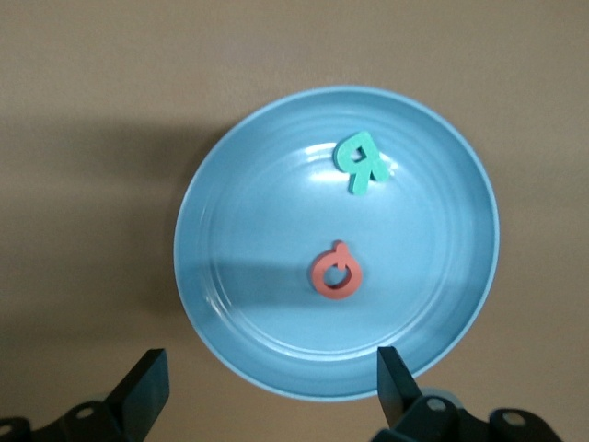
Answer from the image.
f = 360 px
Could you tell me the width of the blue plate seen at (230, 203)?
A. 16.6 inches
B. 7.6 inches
B. 7.6 inches
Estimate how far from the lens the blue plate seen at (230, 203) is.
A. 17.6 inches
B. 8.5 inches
B. 8.5 inches
